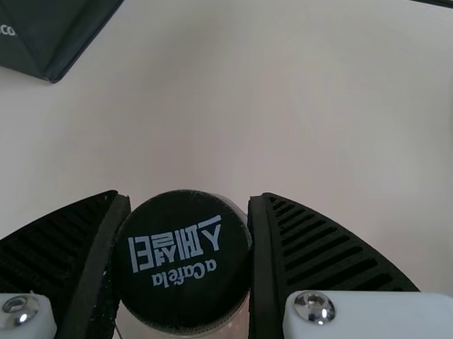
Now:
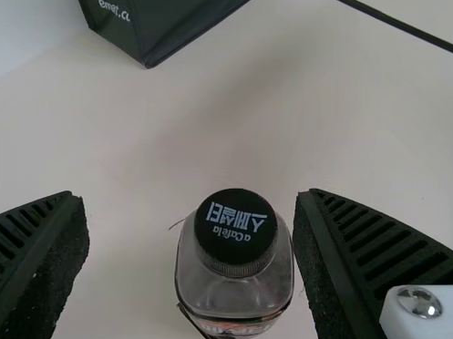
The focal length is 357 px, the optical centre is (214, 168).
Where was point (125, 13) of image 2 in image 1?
[5, 27]
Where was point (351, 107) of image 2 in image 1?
[279, 65]
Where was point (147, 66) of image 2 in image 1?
[52, 81]
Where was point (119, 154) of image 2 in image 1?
[57, 187]
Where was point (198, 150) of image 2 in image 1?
[143, 155]
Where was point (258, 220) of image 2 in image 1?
moved
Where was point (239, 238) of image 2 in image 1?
moved
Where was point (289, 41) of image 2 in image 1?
[195, 14]
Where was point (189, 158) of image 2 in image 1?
[137, 166]
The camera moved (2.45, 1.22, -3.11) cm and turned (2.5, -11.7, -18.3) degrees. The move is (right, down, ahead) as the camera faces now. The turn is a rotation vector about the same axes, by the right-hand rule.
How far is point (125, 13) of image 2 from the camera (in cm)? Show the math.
Match in image 1: (5, 27)
Lens distortion: small
Corrected for the turn = (5, 27) rotated by (-2.5, 11.7, 18.3) degrees = (141, 13)
Parallax in x = 141 − 125 = 16 px
Pixels from centre = 141 − 214 = -73 px
Depth = (focal length × move right − pixels from centre × move ahead) / parallax = (357 × 2.45 − (-73) × (-3.11)) / 16 = (874.65 − 227.03) / 16 = 647.62 / 16 = 40.5 cm
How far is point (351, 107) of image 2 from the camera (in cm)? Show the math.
Match in image 1: (279, 65)
Lens distortion: small
Corrected for the turn = (279, 65) rotated by (-2.5, 11.7, 18.3) degrees = (385, 114)
Parallax in x = 385 − 351 = 34 px
Pixels from centre = 385 − 214 = 171 px
Depth = (focal length × move right − pixels from centre × move ahead) / parallax = (357 × 2.45 − 171 × (-3.11)) / 34 = (874.65 − (-531.81)) / 34 = 1406.46 / 34 = 41.4 cm
